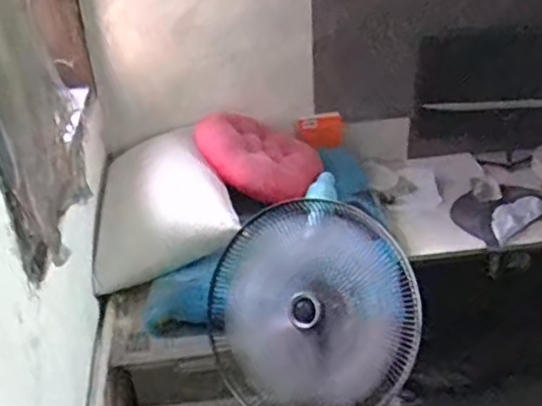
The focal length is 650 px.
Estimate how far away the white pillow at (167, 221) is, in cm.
160.6
